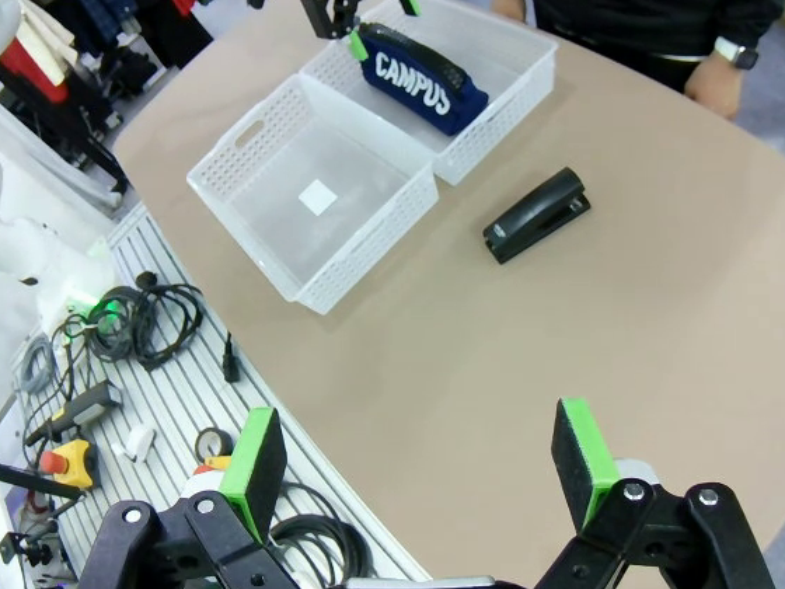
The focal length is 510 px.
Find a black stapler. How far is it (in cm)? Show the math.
Position in the image: (558, 201)
Endpoints: (488, 247), (582, 184)
Span in pixels = sqrt((582 - 488)^2 + (247 - 184)^2) = 113 px
Real span ≈ 11.6 cm
Depth = focal length * real span / span in pixels = 510 * 11.6 / 113 = 52.4 cm
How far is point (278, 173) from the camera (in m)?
0.69
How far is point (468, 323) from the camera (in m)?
0.51
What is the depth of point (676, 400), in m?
0.42
